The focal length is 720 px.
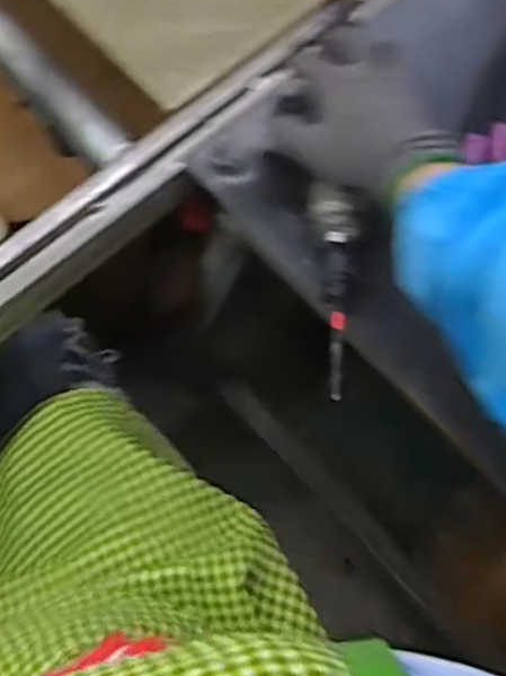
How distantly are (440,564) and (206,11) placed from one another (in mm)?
831

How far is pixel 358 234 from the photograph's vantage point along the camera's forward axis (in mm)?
539

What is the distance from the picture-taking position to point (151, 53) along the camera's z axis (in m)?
0.58

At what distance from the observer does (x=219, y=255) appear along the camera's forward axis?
67.7 centimetres

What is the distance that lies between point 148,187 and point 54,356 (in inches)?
9.24

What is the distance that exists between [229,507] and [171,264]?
0.41 metres

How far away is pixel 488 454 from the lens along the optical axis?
0.54 m

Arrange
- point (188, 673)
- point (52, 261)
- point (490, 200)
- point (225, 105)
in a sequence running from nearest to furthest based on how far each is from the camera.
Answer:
point (188, 673), point (490, 200), point (52, 261), point (225, 105)

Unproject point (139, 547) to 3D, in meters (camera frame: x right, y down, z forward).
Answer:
(-0.094, 0.162, 0.598)

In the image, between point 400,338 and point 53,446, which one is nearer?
point 400,338

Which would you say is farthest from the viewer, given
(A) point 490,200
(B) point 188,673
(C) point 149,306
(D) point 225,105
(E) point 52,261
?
(C) point 149,306

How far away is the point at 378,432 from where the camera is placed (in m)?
1.17

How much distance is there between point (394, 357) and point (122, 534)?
0.847 feet

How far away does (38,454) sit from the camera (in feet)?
2.15

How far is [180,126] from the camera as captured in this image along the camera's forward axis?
578 millimetres

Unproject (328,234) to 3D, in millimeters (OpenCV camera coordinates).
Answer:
(53, -79, 544)

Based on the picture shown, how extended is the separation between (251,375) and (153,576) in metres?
0.67

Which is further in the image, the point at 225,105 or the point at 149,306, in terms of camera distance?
the point at 149,306

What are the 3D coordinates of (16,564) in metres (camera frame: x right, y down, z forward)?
(-0.200, 0.186, 0.613)

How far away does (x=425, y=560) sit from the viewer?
3.720 feet

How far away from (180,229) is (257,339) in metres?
0.32

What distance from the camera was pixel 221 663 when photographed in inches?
12.00

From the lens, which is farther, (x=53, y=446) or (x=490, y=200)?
(x=53, y=446)
